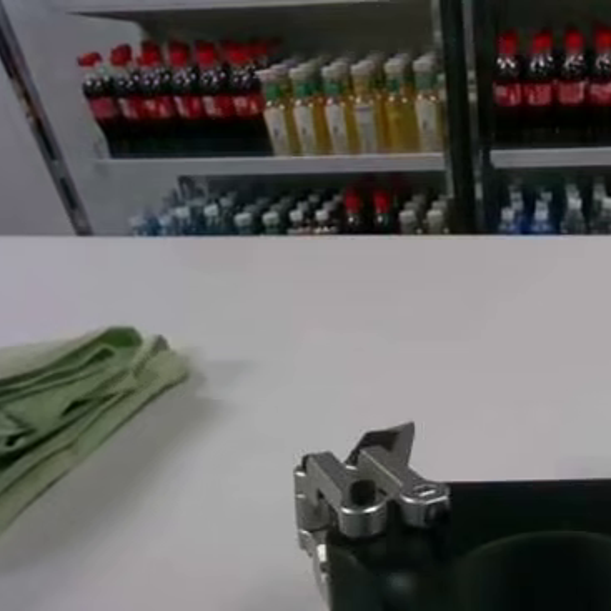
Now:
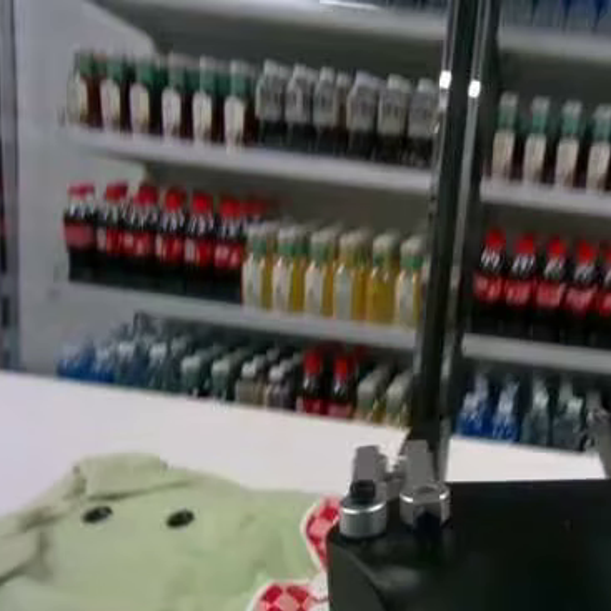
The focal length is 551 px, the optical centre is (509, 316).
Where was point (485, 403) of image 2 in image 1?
[521, 214]
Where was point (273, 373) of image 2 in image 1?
[319, 214]
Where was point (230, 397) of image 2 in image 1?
hidden
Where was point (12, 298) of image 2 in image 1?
[68, 181]
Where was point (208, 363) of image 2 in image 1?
[259, 215]
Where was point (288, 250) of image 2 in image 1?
[303, 88]
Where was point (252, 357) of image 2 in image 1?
[295, 203]
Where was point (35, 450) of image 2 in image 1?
[145, 288]
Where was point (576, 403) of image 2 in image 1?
out of view
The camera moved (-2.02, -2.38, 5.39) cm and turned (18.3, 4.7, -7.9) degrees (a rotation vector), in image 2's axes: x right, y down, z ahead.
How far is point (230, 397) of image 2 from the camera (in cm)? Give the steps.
Same point in image 1: hidden, so can't triangulate
Depth by eye ≈ 132.1 cm
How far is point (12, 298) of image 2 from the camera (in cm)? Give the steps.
Same point in image 1: (68, 181)
Lens distortion: too large to triangulate
Depth by eye ≈ 122.7 cm
